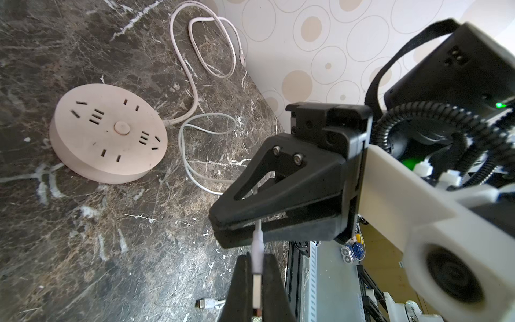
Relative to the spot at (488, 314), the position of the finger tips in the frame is higher.
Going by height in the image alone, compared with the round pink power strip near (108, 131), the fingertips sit lower.
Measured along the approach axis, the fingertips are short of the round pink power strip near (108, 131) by 115 millimeters.
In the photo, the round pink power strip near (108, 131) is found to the left of the gripper.
